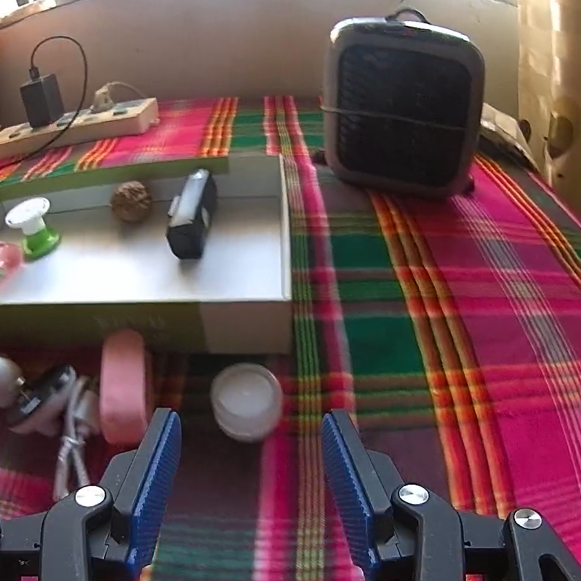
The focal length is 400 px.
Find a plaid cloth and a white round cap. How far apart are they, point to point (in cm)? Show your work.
Plaid cloth: at (488, 350), depth ≈ 17.6 cm
White round cap: at (244, 391), depth ≈ 15.1 cm
Offset across the image ≈ 12.5 cm
Depth offset = 17.6 − 15.1 = 2.5 cm
Distance = √(offset across the image² + depth offset²) = √(12.5² + 2.5²) = 12.7 cm
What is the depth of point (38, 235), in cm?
24.9
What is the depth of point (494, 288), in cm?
20.6
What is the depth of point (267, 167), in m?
0.262
